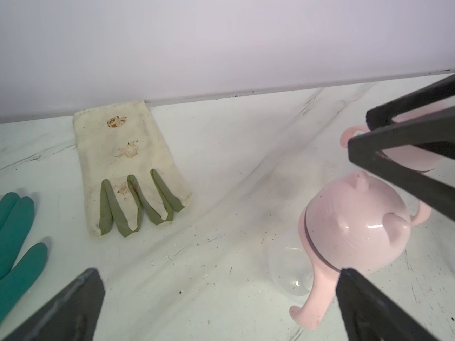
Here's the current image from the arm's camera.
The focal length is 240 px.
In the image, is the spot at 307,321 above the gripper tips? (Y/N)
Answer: N.
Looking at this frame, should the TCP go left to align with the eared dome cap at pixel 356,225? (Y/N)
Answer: N
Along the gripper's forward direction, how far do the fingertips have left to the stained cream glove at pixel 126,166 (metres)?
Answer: 0.263 m along the approach axis.
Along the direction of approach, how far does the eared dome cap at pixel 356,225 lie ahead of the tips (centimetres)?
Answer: That'd be 6.0 cm.
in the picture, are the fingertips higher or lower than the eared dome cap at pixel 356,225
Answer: In the picture, the fingertips appear lower than the eared dome cap at pixel 356,225.
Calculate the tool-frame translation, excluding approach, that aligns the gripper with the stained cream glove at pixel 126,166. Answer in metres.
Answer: Move 0.155 m left and 0.107 m down.
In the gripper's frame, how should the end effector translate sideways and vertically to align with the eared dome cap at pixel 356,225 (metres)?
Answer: You'd move 0.091 m right and 0.030 m down.
